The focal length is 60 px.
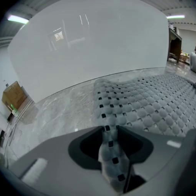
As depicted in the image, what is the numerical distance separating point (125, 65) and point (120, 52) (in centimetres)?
9.5

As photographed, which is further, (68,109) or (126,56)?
(126,56)

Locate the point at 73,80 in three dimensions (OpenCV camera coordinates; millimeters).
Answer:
(-156, -110, 351)

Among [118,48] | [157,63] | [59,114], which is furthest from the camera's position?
[157,63]

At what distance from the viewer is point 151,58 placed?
26.9 centimetres

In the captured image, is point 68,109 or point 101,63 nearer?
point 68,109

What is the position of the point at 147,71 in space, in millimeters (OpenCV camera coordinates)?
(334, -191, 291)

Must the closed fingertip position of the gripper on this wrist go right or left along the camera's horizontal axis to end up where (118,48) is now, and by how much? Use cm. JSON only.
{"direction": "right", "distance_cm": 7.6}

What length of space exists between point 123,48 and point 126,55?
0.049 m

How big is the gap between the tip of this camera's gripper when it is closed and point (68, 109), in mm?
181

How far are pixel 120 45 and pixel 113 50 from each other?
5.5 cm

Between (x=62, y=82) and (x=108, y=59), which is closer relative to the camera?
(x=108, y=59)

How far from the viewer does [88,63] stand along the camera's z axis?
11.87 inches

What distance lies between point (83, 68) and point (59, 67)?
0.462 feet

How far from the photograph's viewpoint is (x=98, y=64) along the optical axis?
0.308 m

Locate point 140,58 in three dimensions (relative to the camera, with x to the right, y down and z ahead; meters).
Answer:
(0.273, -0.274, 0.283)

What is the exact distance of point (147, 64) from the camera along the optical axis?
0.998ft

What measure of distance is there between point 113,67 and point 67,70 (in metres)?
0.270

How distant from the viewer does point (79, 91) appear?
29.4cm

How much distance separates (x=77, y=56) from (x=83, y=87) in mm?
169

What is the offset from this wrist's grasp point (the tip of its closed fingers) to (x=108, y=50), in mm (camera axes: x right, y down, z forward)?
(16, -316, 155)

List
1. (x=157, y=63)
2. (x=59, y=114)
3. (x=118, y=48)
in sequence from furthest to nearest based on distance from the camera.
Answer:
(x=157, y=63) → (x=118, y=48) → (x=59, y=114)

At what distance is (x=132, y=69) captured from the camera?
331mm

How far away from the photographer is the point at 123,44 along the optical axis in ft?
0.782

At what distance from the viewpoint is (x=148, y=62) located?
29.0 centimetres

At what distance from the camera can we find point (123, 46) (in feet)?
0.801
